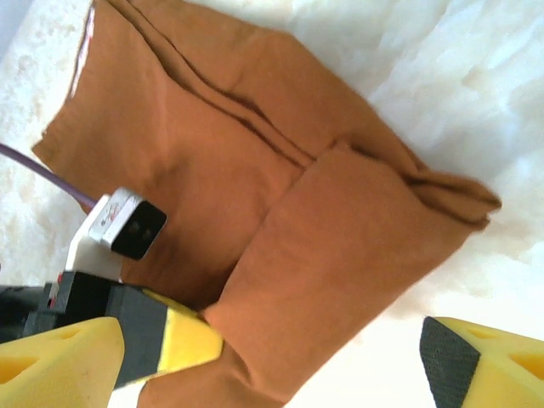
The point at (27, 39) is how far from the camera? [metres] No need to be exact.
Approximately 0.50 metres
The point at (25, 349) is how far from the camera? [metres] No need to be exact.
Approximately 0.07 metres
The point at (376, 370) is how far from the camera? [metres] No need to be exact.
Approximately 0.21 metres
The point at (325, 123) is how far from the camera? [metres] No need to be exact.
Approximately 0.21 metres
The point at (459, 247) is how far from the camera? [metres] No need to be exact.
Approximately 0.18 metres
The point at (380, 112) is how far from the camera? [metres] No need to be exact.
Approximately 0.21 metres
